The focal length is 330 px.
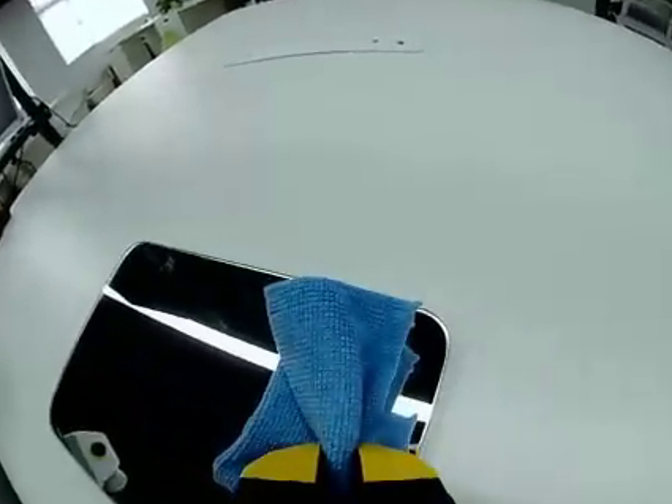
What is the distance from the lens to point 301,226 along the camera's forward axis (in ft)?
0.665

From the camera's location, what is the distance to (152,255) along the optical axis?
0.211 metres

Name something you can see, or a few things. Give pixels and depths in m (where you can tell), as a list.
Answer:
- mirror (166, 370)
- blue cloth (332, 364): 0.104 m

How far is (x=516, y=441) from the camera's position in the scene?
112 mm

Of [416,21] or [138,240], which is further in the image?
[416,21]

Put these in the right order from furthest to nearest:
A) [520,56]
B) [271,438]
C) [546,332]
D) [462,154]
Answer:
[520,56]
[462,154]
[546,332]
[271,438]

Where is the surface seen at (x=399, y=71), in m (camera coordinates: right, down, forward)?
(0.068, -0.193, 0.313)

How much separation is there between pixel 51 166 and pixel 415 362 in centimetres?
70.9

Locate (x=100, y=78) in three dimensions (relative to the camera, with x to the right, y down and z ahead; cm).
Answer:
(-297.0, -240.8, 309.8)

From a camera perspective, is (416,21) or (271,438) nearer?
(271,438)

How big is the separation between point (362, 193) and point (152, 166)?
229 mm

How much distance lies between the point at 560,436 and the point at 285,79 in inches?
15.90

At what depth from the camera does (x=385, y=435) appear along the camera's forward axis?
0.101 meters

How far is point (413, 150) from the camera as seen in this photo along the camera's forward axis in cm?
22.7

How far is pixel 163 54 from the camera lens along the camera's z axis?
70.6 centimetres

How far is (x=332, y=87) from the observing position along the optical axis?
1.021ft

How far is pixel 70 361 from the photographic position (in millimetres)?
174

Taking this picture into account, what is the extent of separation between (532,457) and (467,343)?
0.206ft
